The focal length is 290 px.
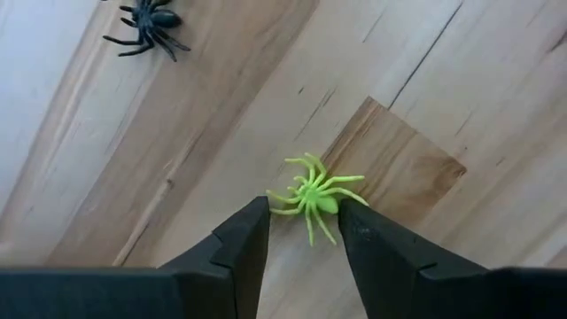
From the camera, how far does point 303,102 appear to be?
90 mm

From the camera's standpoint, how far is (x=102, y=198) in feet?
0.360

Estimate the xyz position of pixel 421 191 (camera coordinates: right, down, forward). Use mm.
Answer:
(44, 9, 92)

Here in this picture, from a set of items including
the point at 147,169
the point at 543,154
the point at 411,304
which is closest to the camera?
the point at 411,304

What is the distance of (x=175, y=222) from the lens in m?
0.107

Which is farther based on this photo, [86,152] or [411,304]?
[86,152]

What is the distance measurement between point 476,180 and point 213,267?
0.266ft

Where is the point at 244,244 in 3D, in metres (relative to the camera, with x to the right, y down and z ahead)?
(-0.010, 0.019, 0.068)

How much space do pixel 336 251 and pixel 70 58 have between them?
0.114 m

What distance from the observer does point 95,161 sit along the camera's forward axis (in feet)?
0.349

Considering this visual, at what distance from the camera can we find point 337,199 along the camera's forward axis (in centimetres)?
9.8

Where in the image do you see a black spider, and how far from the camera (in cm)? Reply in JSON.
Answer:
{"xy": [147, 25], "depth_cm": 9.2}

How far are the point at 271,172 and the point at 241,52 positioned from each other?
0.040m

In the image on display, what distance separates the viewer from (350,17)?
0.083m

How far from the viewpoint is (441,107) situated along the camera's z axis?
85 millimetres

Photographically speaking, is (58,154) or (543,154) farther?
(58,154)

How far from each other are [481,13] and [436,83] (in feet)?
0.069

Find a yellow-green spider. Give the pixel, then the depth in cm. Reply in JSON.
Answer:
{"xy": [312, 197], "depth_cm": 9.8}

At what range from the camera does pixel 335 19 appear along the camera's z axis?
0.084 meters
